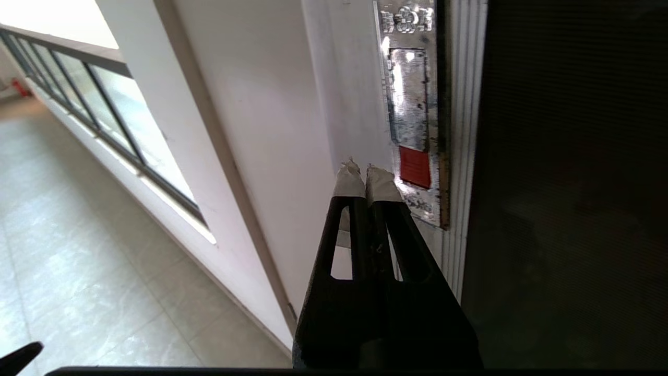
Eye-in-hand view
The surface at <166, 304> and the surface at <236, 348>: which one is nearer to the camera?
The surface at <236, 348>
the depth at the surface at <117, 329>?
Approx. 183cm
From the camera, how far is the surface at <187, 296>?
Approx. 189cm
